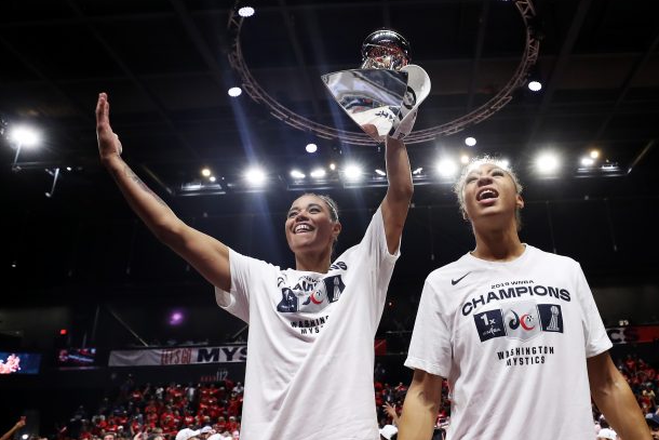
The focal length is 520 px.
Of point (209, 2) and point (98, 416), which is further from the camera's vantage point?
point (98, 416)

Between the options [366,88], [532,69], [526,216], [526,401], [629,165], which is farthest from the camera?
[526,216]

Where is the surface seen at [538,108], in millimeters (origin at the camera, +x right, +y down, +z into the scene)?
(5257, -2806, 12357)

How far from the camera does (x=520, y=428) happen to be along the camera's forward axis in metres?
1.46

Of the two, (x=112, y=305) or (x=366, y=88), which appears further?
(x=112, y=305)

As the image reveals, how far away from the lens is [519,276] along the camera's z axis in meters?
1.73

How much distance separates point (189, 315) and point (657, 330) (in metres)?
17.5

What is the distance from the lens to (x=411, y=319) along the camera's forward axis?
19.2 m

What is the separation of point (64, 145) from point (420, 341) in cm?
1537

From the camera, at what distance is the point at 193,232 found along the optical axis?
6.80 feet

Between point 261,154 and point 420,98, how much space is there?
1291 centimetres

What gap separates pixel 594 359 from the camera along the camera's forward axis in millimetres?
1668

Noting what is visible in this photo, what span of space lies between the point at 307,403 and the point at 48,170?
17.1 m

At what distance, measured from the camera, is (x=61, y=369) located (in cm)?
1801

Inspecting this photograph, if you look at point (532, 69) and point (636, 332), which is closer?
point (532, 69)

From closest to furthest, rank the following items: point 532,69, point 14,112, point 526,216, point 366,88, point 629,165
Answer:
point 366,88 < point 532,69 < point 14,112 < point 629,165 < point 526,216

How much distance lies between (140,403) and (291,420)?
57.3ft

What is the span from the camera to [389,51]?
2.21m

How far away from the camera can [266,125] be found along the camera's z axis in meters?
13.1

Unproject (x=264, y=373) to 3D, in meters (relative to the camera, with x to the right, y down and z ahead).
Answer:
(-0.22, 0.55, 1.90)

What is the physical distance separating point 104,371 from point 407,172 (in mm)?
18152

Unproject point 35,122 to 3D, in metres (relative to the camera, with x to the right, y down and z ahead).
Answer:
(-6.99, -2.36, 13.78)

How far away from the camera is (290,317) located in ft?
6.47
